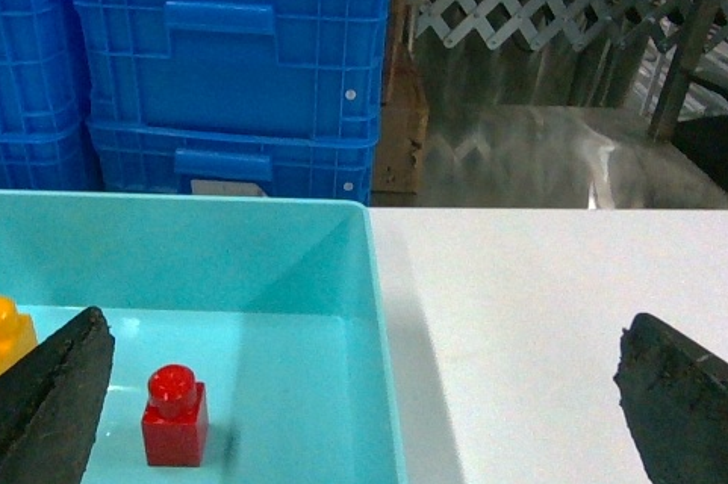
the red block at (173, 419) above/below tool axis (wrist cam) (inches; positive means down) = 8.4
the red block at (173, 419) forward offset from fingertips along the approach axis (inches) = 5.6
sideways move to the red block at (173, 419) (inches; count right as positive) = -3.3
